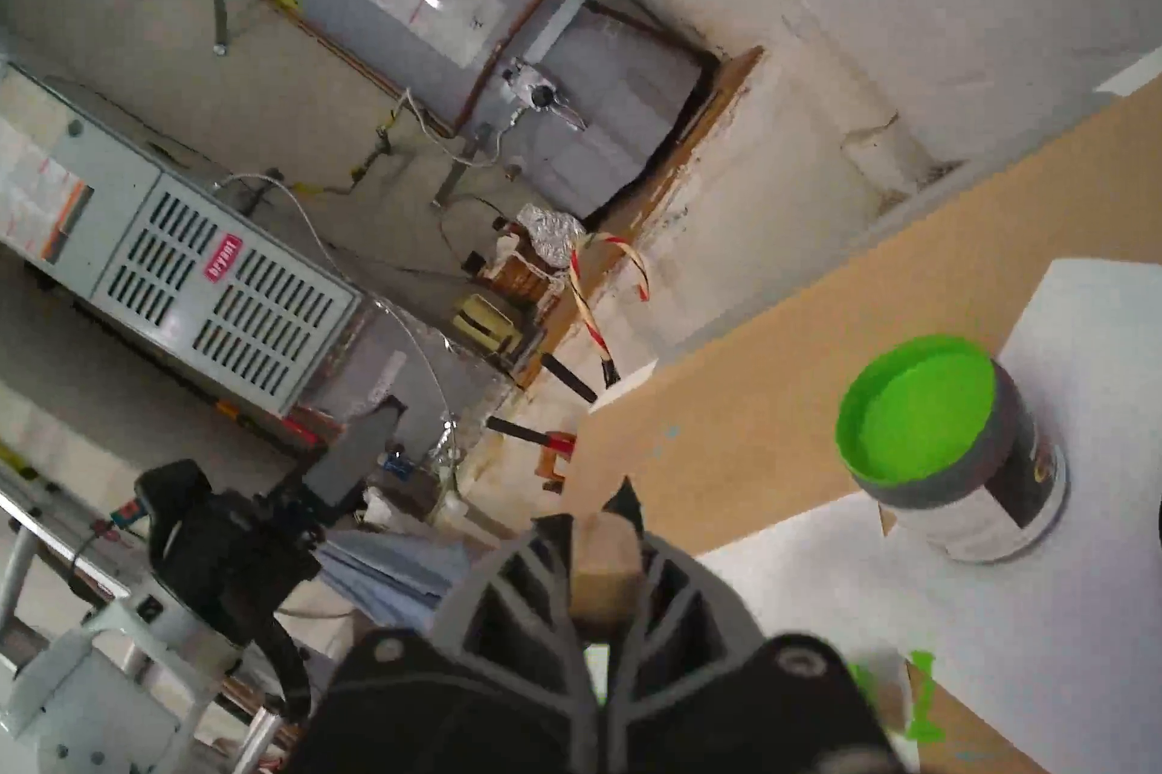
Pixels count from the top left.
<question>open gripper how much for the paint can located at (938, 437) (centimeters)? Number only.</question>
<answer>6.4</answer>
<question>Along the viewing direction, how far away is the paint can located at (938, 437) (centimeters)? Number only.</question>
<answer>20.9</answer>
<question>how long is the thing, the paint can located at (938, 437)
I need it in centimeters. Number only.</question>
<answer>9.7</answer>
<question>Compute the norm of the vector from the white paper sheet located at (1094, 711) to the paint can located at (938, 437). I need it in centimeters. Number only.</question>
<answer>11.4</answer>
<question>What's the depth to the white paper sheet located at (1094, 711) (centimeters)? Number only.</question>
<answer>16.5</answer>
